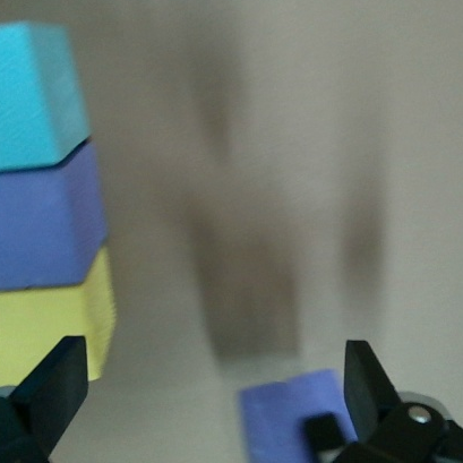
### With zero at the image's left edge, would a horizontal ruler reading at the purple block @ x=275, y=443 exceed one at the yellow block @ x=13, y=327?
yes

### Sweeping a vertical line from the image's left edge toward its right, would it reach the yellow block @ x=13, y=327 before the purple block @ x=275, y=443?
yes

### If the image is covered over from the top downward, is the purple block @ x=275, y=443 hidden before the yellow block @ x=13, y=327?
no

